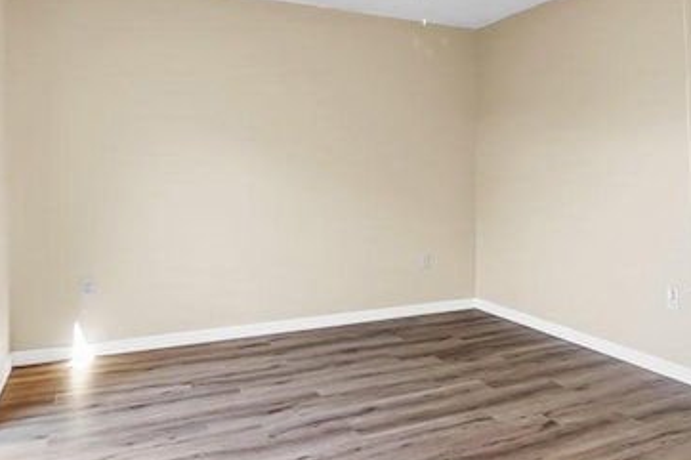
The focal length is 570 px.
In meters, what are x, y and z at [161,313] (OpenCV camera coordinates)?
(-1.25, 0.57, 4.27)

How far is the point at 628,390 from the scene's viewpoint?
3165mm

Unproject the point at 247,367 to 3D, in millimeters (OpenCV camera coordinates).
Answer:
(-587, 848, 3805)

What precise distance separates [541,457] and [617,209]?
1.88 meters

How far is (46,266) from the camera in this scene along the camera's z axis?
4024 mm

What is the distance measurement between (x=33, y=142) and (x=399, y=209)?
8.68 feet

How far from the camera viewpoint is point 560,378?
3.40 m

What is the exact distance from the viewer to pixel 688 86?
3.08 m

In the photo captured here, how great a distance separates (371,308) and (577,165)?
2032 millimetres

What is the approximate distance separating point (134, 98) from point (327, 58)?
1.43 metres

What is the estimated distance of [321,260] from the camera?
15.2 feet

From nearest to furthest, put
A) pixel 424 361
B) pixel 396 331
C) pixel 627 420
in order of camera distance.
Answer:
pixel 627 420
pixel 424 361
pixel 396 331

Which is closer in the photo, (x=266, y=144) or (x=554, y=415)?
(x=554, y=415)

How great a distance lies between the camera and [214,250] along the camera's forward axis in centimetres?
435

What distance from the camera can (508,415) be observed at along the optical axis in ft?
9.63

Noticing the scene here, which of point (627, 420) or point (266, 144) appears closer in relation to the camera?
point (627, 420)

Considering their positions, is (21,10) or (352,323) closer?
(21,10)

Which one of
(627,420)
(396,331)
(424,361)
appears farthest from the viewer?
(396,331)

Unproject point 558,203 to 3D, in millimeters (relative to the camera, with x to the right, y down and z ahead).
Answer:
(1632, -205, 4181)

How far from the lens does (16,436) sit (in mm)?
2975

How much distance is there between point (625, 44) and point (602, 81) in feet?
0.97

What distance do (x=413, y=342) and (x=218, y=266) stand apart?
1.52 metres

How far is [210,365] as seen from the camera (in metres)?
3.87
